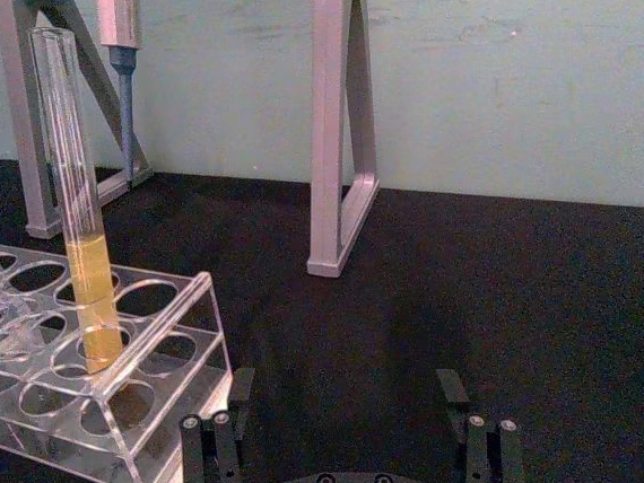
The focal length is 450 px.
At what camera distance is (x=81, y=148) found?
20.9 centimetres

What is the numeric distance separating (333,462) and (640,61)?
0.395 m

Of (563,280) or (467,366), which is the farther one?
(563,280)

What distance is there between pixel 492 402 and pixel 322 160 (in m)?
0.189

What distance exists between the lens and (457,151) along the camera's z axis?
1.448ft

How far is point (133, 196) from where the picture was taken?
1.605 ft

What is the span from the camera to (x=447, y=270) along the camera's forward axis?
0.339 metres

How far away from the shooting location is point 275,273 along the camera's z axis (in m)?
0.346

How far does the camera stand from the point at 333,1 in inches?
11.16

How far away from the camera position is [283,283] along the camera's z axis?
0.335 metres

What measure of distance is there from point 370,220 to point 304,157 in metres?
0.127

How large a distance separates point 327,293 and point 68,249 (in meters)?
0.167

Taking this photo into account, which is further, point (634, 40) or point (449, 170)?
point (449, 170)

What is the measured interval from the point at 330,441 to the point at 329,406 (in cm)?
2.1

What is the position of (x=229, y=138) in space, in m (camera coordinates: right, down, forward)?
(-0.105, -0.118, 0.510)

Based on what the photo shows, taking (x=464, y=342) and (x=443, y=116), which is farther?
(x=443, y=116)

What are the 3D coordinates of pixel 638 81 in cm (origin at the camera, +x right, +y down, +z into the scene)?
(26.9, -13.6, 37.2)

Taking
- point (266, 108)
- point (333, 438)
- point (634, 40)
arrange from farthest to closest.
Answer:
point (266, 108), point (634, 40), point (333, 438)

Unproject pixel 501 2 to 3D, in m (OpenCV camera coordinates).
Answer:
(0.151, -0.202, 0.372)

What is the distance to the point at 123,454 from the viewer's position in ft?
0.561

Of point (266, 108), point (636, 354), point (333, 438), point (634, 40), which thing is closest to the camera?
point (333, 438)

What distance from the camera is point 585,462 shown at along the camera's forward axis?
20.0cm

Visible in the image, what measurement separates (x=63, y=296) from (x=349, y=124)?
0.993ft
